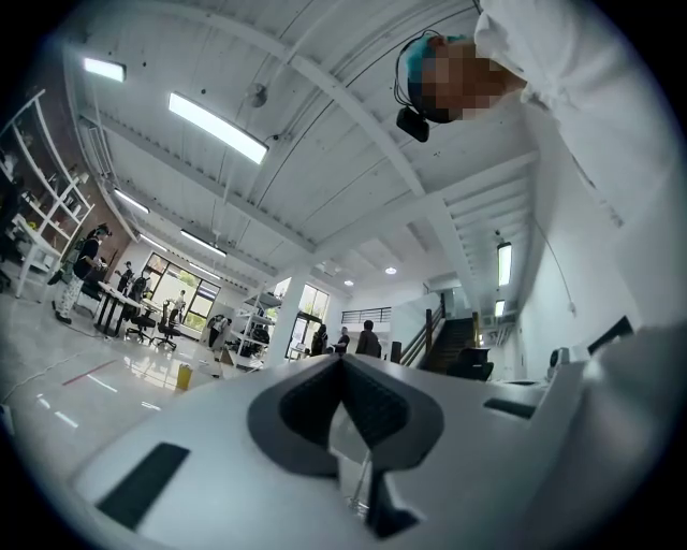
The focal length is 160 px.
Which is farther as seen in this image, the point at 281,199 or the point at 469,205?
the point at 281,199

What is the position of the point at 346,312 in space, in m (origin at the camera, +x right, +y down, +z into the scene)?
(0.121, 1.382, 6.099)

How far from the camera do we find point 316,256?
2672 mm

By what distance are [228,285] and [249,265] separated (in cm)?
225.7

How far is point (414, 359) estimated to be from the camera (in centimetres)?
336.7

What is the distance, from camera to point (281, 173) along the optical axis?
165.8 cm

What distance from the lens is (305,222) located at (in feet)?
7.790

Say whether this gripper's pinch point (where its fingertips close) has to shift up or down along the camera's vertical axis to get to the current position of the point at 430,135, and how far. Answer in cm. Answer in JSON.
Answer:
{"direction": "up", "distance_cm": 126.7}

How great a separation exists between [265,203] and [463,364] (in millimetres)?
3024

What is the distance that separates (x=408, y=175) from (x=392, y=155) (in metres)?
0.242

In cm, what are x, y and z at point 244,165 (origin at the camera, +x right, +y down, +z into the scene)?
(-120.5, -134.7, 157.1)

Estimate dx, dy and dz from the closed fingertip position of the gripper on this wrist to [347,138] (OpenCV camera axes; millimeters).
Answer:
(31, -1325, 1114)

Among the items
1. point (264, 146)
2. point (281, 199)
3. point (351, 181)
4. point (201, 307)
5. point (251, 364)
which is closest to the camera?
point (264, 146)

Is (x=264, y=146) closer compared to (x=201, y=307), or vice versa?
(x=264, y=146)

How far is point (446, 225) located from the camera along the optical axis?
1.657 m

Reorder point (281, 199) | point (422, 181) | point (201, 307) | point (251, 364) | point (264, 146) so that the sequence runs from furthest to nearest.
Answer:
point (201, 307), point (251, 364), point (281, 199), point (422, 181), point (264, 146)

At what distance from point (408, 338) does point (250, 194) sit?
161.94 inches

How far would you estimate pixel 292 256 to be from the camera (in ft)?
10.754

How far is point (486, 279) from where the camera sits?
2.646 meters

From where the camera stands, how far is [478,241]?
192.1 cm

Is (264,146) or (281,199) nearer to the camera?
(264,146)

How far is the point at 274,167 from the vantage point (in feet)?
5.180

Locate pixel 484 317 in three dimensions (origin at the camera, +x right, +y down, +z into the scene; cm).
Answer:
(435.7, 127.5, 396.9)

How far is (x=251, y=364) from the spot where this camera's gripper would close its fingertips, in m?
3.092

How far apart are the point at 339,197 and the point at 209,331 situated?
5629mm

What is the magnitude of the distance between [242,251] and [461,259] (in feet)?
14.377

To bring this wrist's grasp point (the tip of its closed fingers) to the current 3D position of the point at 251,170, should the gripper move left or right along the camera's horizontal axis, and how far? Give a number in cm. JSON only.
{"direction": "left", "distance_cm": 112.5}
